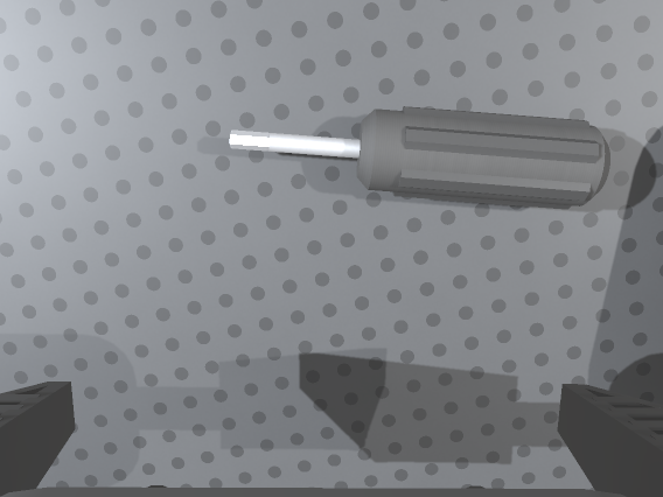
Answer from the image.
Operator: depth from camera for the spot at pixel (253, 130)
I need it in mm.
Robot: 146 millimeters.
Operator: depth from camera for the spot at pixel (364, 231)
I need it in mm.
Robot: 152 millimeters.
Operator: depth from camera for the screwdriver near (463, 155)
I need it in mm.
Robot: 126 millimeters.
